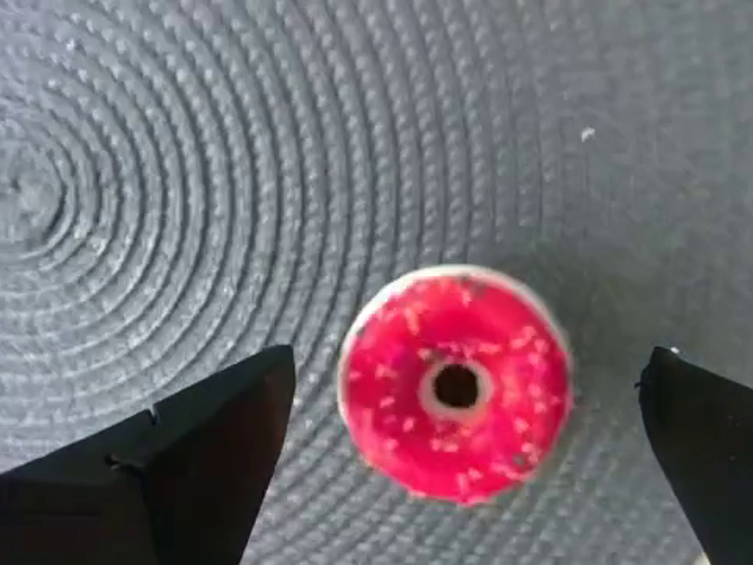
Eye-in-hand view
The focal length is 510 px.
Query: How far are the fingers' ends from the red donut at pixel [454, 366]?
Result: approx. 8 mm
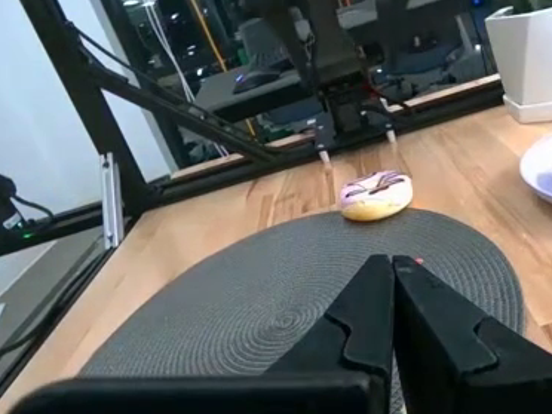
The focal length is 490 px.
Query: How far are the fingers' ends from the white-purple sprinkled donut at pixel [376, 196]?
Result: approx. 385 mm
